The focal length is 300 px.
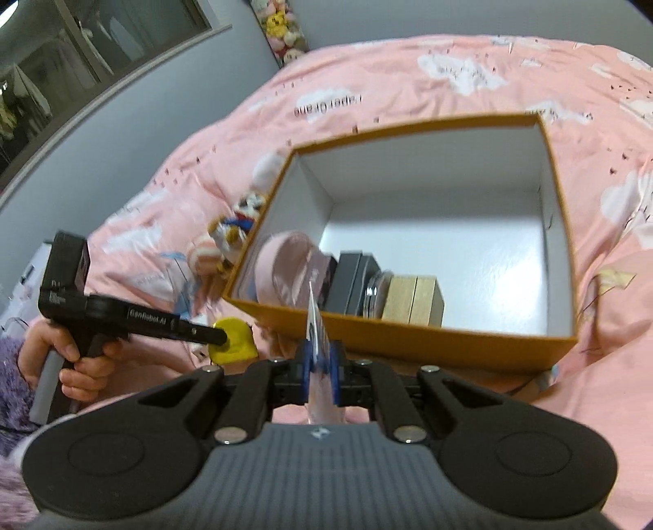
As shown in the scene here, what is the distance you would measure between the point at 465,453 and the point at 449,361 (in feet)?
0.709

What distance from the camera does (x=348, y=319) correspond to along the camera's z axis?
8.84 inches

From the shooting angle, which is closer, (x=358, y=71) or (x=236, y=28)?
(x=358, y=71)

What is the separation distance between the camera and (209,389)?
75 mm

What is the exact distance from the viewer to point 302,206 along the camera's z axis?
0.394 m

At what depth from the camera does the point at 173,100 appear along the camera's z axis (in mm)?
1423

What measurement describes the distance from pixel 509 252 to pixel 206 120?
187.5 centimetres

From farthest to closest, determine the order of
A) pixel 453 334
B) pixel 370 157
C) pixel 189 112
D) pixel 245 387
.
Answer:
1. pixel 189 112
2. pixel 370 157
3. pixel 453 334
4. pixel 245 387

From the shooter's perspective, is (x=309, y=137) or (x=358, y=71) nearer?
(x=309, y=137)

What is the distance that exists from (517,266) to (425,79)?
1.789ft

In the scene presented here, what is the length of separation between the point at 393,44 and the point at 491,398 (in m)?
1.203

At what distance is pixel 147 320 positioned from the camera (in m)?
0.247

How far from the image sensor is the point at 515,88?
1.693 feet

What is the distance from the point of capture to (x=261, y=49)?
1.791 metres

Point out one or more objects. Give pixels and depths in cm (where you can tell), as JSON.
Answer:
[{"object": "dark box", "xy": [350, 281], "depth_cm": 27.6}, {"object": "thin sachet", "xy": [315, 326]}, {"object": "pink case", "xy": [287, 267], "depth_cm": 29.0}, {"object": "glass jar", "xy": [378, 292]}]

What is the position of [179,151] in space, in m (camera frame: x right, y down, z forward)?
(-0.437, -0.372, 0.825)

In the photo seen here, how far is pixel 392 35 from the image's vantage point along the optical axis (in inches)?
60.02

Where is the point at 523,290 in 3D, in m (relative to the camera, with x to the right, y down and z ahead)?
(0.201, 0.019, 0.254)
